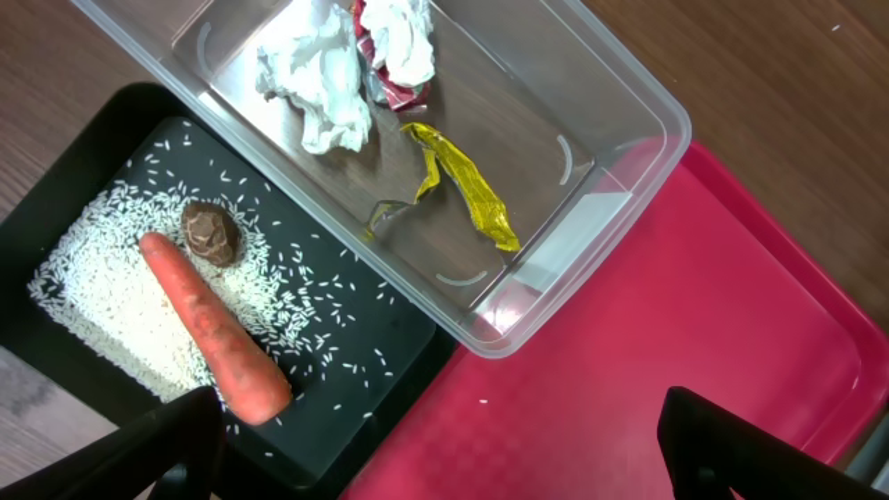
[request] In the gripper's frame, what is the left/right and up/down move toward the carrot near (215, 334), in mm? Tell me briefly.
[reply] Move the gripper 151mm to the left and 108mm down.
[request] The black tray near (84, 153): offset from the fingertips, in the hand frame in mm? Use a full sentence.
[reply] I can touch the black tray near (84, 153) with my fingertips by moving 229mm to the left, 3mm up and 210mm forward.
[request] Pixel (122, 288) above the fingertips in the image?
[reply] Yes.
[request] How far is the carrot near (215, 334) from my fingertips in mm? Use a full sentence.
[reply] The carrot near (215, 334) is located 252mm from the end effector's fingertips.
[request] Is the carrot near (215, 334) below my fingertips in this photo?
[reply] No.
